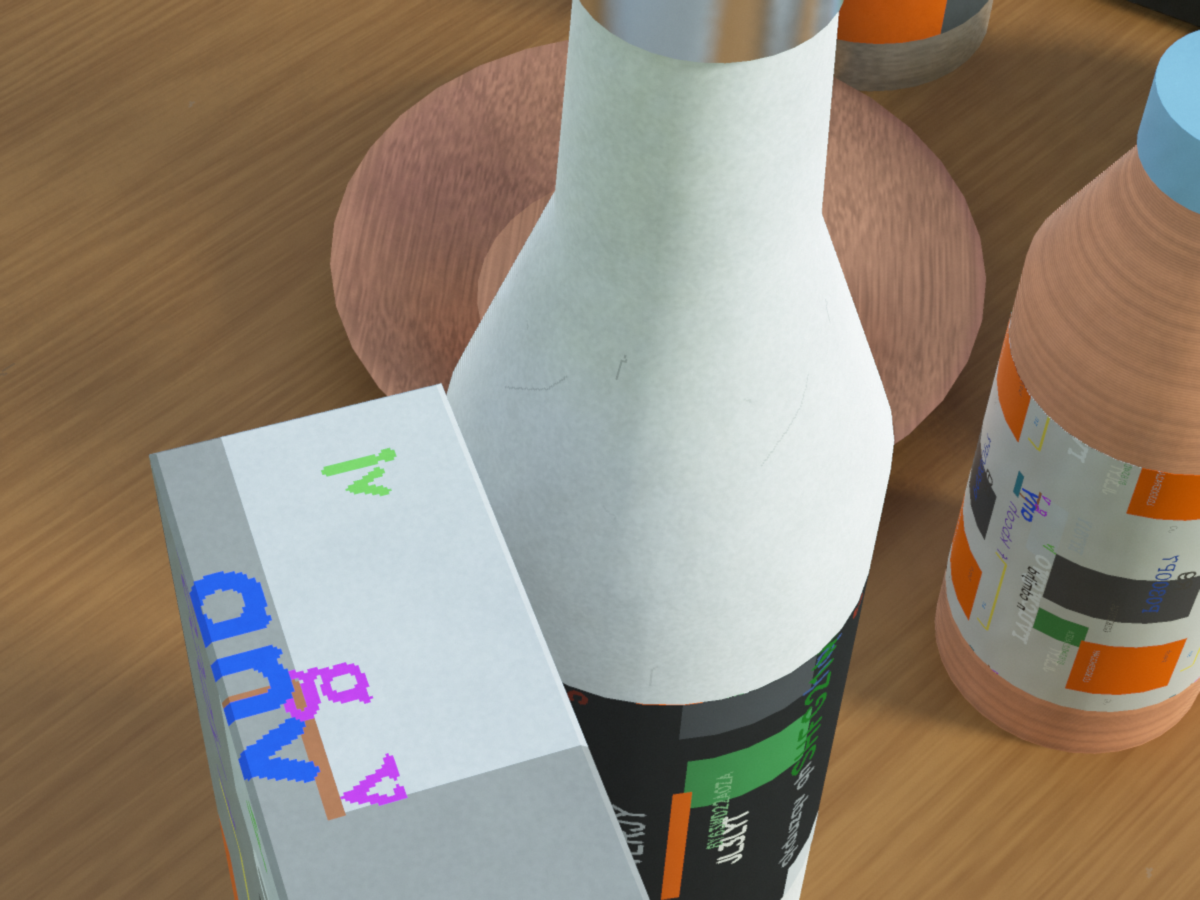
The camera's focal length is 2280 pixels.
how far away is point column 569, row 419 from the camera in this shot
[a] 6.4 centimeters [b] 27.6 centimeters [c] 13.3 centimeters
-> b
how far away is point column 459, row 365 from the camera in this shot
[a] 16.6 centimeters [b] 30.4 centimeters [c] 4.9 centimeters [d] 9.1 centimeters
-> b
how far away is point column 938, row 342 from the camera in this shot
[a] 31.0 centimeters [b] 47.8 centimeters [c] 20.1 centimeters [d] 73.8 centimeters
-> b
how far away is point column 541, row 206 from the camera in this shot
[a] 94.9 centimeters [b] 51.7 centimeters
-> b
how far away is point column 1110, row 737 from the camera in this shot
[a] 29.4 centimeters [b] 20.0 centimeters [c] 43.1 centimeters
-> c
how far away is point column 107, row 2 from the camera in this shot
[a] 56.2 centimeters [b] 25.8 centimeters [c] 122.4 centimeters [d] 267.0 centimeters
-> a
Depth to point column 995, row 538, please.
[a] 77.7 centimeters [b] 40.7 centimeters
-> b
